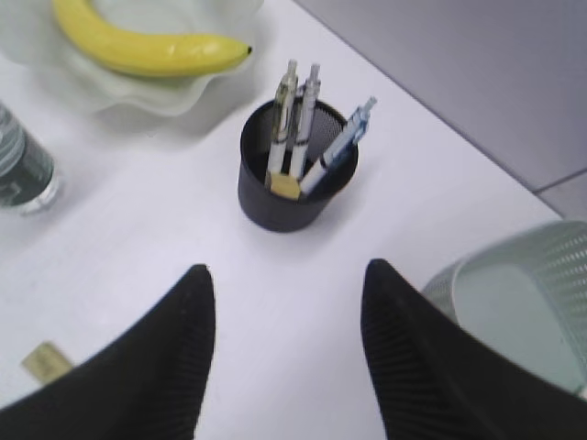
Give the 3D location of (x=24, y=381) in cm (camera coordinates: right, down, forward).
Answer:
(-19.7, 13.0, 32.9)

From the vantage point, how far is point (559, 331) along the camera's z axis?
0.398m

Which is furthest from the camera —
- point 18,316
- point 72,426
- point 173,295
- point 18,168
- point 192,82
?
point 192,82

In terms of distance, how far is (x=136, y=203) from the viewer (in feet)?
1.225

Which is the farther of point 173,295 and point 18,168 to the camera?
point 18,168

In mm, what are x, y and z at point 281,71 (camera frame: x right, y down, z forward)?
(-14, -127, 432)

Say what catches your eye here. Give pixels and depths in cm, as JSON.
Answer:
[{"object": "small yellow block", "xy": [285, 186], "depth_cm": 34.3}]

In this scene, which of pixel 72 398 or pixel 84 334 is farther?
pixel 84 334

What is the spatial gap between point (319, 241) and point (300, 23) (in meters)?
0.222

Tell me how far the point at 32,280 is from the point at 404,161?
0.327 metres

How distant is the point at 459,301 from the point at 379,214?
4.00 inches

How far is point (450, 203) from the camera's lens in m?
0.418

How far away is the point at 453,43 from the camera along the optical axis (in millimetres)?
371

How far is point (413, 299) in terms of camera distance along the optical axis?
0.317ft

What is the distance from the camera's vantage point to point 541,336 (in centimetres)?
39.5

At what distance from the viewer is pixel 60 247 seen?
14.02 inches

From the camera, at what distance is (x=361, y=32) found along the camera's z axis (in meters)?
0.430

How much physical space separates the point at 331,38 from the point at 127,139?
0.727ft
